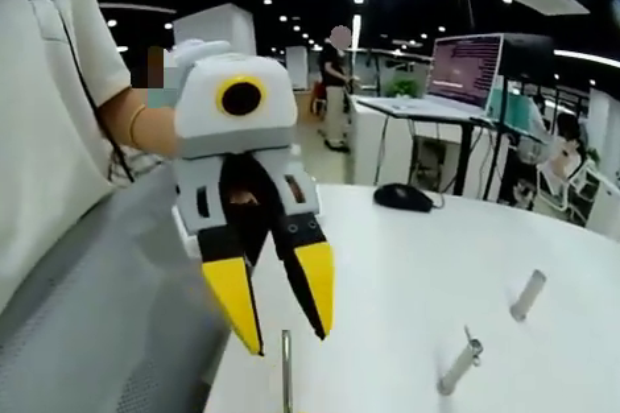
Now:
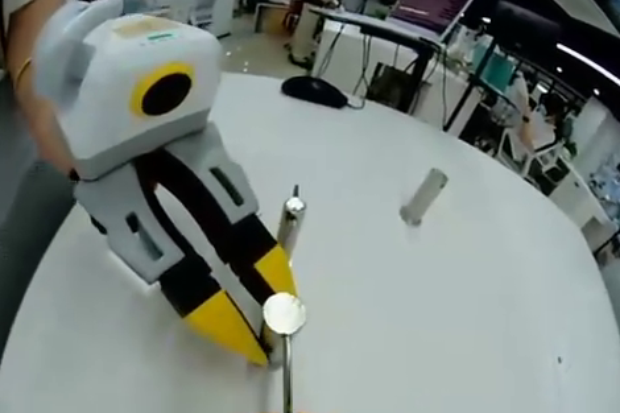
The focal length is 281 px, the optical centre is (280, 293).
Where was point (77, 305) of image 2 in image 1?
out of view
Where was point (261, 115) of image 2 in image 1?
[372, 233]
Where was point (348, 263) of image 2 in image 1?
[490, 370]
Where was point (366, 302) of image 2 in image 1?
[507, 400]
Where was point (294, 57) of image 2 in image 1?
[330, 142]
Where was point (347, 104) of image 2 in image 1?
[433, 206]
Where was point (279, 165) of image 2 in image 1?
[411, 289]
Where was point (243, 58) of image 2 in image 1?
hidden
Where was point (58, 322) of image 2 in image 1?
out of view
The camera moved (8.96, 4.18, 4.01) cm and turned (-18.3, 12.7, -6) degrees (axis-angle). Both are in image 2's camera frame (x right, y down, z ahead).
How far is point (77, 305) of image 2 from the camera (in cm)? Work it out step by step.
Same point in image 1: out of view, so can't triangulate
Depth ≈ 16.6 cm
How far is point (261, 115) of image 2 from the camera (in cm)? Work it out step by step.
Same point in image 1: (372, 233)
Lens distortion: too large to triangulate
Depth ≈ 32.2 cm
